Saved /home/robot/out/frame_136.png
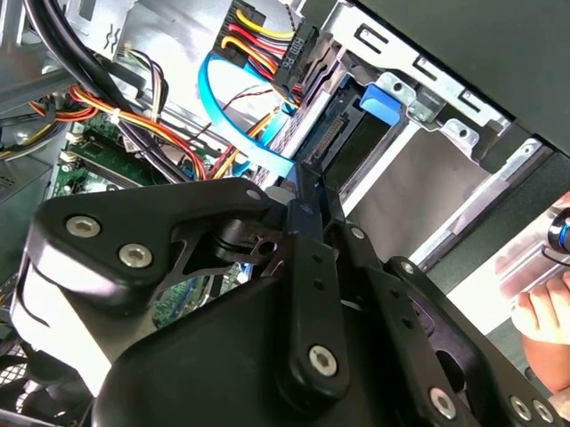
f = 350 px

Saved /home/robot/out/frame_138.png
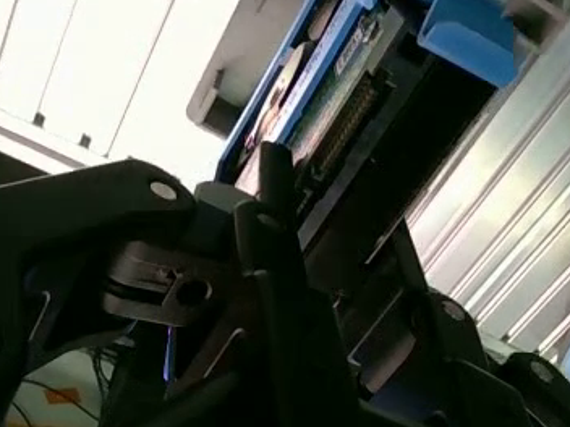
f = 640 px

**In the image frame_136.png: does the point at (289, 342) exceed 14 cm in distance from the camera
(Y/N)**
N

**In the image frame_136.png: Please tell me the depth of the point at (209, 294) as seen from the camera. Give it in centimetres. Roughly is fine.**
31

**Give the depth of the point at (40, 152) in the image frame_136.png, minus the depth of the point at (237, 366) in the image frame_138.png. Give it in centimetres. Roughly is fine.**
24

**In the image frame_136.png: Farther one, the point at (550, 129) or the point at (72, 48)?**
point at (72, 48)

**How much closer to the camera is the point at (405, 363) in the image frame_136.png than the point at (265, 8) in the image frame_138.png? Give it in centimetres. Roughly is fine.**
40

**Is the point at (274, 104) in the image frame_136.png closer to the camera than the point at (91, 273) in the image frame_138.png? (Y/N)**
N

